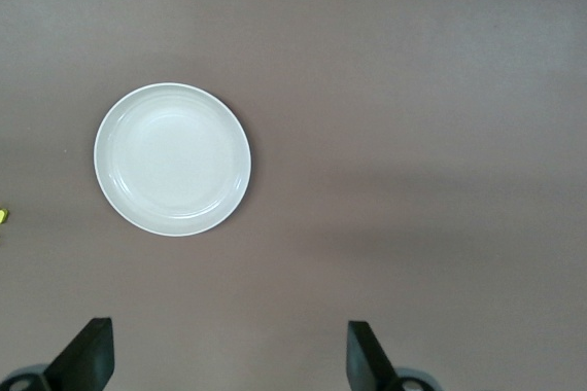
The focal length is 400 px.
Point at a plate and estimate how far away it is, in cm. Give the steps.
Pixel: (171, 146)
Edges: (94, 160), (250, 160)
Apparent size = 250 - 94 = 156 px
Physical size ≈ 20.0 cm
Distance = focal length · physical size / apparent size = 400 · 20.0 / 156 = 51.3 cm
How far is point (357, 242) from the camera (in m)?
0.565
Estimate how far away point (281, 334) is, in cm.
60.1
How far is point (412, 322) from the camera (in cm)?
59.8
